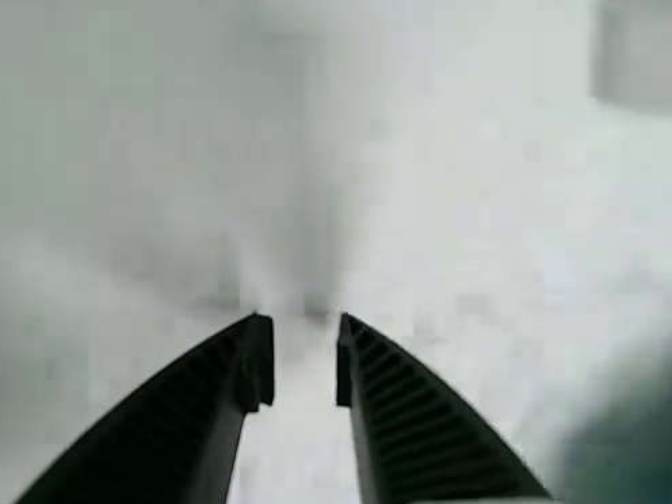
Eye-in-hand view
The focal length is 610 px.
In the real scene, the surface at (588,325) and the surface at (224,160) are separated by 10 cm, point to point.
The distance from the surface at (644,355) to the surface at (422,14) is 11 cm.
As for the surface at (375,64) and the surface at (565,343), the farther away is the surface at (565,343).
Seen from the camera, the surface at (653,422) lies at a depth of 18 cm.
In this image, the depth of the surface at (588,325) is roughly 17 cm.
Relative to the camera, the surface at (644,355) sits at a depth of 17 cm.
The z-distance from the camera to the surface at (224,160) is 15 cm.
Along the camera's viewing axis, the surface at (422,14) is 13 cm out.
